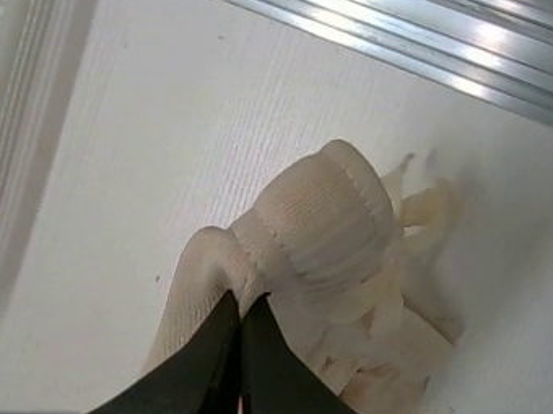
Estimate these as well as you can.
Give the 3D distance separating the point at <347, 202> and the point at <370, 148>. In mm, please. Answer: About 254 mm
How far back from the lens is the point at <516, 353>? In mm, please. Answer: About 380 mm
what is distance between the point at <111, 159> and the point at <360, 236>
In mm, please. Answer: About 330 mm
